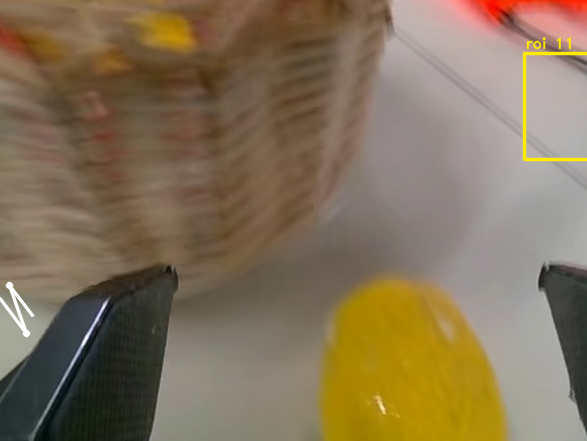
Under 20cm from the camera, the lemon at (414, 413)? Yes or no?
Yes
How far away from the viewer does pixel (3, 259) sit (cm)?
Roughly 14.1cm
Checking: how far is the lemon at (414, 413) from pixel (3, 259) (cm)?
Roughly 11.2cm
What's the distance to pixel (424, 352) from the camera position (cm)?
Roughly 13.2cm
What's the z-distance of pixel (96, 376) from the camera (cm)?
Roughly 6.6cm
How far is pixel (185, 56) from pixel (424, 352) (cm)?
Roughly 8.8cm
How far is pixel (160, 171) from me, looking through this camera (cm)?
Roughly 12.6cm
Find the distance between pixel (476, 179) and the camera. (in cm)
Roughly 24.7cm
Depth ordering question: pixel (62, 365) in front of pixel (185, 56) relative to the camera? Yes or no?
Yes
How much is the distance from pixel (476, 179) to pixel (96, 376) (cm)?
Roughly 21.5cm
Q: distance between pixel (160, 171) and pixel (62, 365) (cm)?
Roughly 6.9cm
